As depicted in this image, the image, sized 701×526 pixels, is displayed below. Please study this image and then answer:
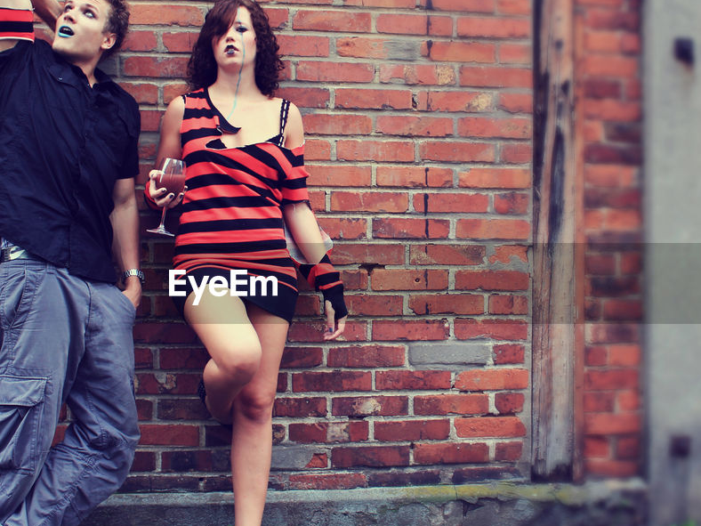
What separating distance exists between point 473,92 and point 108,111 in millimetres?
1386

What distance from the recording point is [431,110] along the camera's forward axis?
2638mm

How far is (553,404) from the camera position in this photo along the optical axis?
8.82ft

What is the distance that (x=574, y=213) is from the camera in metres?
2.64

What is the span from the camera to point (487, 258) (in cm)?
267

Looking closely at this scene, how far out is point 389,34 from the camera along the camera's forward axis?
262cm

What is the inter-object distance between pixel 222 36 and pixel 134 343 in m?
1.17

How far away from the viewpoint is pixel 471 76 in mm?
2657

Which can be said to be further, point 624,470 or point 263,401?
point 624,470

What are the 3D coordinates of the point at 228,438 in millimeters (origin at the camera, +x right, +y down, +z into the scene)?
(-475, 679, 2514)

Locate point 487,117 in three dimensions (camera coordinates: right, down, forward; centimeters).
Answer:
(54, -57, 267)

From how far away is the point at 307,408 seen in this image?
2578 mm

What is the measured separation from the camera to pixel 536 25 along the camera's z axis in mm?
2686

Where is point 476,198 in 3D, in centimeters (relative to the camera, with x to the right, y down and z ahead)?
(50, -26, 266)

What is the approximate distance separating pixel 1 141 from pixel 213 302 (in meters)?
0.82

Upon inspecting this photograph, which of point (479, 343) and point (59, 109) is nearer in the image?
point (59, 109)

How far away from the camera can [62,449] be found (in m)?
2.10

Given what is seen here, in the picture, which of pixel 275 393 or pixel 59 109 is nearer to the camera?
pixel 59 109

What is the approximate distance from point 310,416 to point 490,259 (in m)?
0.95

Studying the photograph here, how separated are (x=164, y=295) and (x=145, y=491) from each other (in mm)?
758

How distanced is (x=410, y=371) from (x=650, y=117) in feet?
4.24
